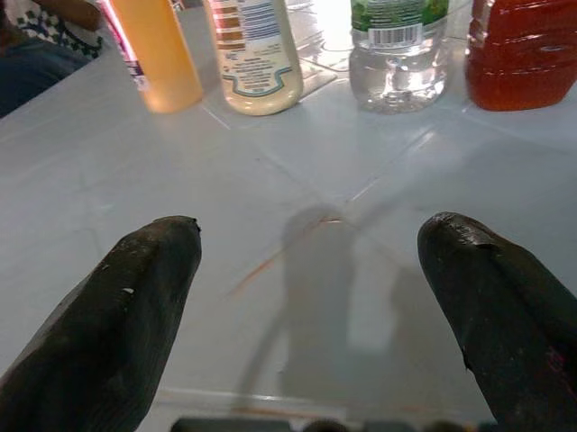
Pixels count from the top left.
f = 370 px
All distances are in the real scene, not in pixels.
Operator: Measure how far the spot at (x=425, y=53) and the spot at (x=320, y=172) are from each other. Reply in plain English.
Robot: I'd say 95 mm.
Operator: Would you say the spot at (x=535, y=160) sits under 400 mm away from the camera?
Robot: yep
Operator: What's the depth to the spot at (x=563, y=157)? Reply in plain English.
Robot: Depth: 184 mm.
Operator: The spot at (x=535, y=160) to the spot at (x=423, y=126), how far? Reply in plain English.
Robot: Straight line: 66 mm.
